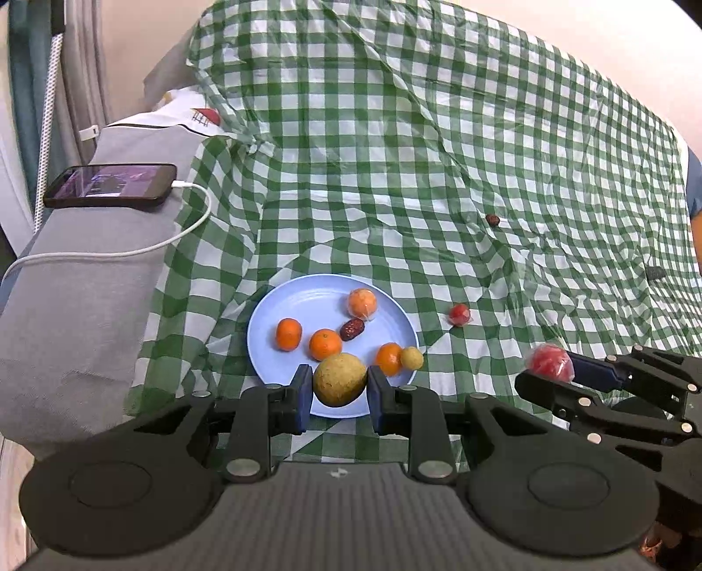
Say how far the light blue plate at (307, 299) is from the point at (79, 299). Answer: 27.7 cm.
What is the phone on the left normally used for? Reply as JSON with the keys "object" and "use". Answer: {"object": "phone", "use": "making calls, sending messages and using apps"}
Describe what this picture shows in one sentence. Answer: A black gripper holds a round yellowish-brown item above a pale blue plate of small orange fruits on a green and white checked cloth, with another gripper at the right holding a wrapped red item.
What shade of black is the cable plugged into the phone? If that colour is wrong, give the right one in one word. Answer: White
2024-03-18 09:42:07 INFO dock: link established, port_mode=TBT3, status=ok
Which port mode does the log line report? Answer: TBT3
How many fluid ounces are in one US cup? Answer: 8 fluid ounces
